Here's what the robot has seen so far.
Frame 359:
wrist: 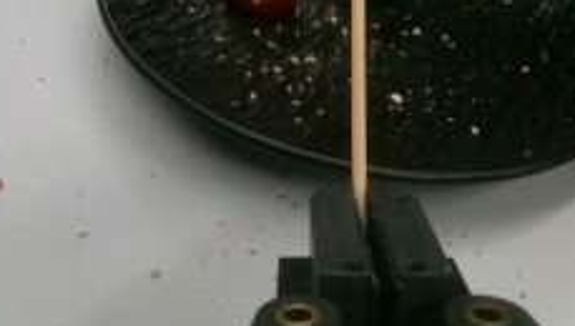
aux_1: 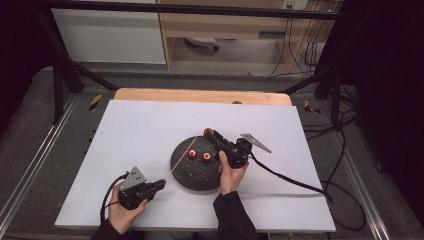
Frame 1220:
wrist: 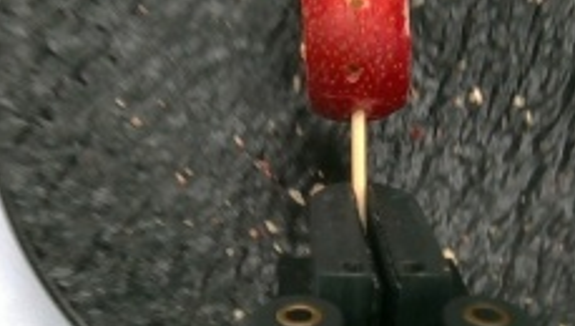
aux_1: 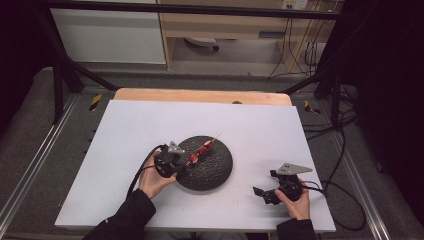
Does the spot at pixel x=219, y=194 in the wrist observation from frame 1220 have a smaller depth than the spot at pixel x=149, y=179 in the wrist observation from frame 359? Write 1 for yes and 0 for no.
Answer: 1
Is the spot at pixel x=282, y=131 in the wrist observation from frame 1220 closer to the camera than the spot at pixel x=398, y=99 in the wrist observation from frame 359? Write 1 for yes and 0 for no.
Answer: 1
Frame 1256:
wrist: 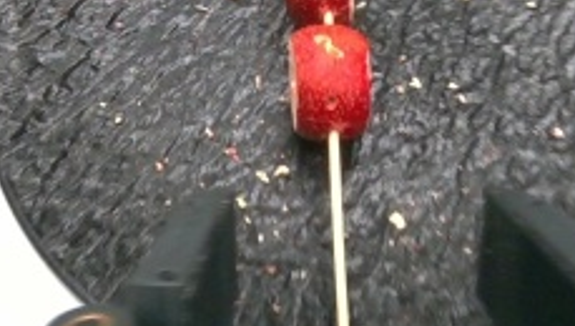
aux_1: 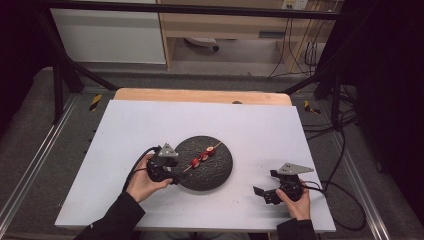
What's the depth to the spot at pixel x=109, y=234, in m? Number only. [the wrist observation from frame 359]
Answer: 0.153
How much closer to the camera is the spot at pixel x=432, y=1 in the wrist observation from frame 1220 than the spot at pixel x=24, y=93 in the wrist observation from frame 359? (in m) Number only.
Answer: 0.026
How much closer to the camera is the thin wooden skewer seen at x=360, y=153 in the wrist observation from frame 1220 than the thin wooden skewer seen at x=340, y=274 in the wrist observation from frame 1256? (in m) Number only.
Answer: 0.028
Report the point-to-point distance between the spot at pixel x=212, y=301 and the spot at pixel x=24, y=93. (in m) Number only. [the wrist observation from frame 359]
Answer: 0.101
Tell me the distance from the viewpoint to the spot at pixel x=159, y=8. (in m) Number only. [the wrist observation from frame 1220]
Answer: 0.151
